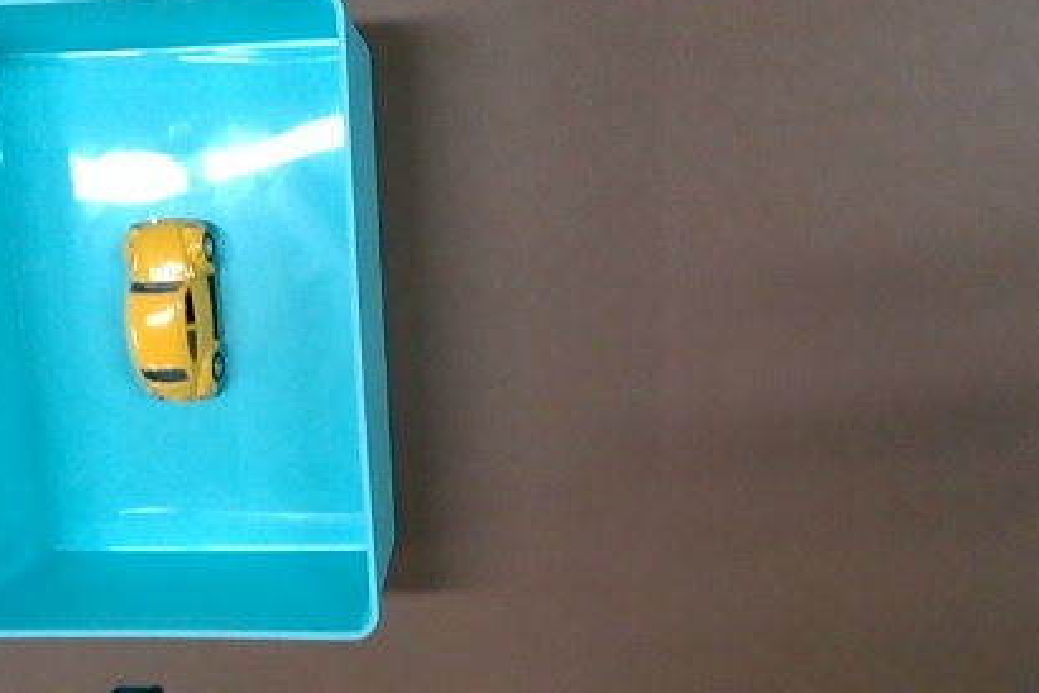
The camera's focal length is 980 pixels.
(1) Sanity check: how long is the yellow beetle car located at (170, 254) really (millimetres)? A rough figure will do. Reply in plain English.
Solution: Around 103mm, longest side.
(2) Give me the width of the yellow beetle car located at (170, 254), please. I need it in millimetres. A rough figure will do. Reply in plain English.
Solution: Around 47mm across.
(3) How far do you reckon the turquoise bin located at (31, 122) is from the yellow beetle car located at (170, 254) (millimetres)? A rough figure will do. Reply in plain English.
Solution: My estimate is 120mm.
